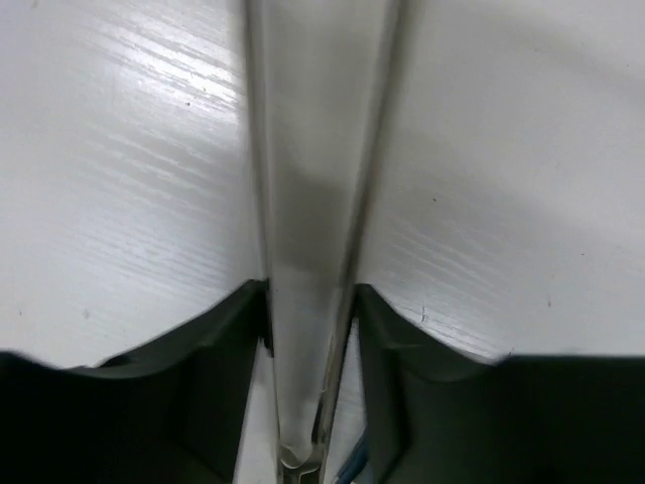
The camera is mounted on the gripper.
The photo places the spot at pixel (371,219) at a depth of six inches.
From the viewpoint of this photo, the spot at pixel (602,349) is seven inches away.
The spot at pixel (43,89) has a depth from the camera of five inches.
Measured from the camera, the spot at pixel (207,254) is six inches away.
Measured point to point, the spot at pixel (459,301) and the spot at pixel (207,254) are four inches apart.
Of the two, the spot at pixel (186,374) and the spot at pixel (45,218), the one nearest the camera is the spot at pixel (186,374).
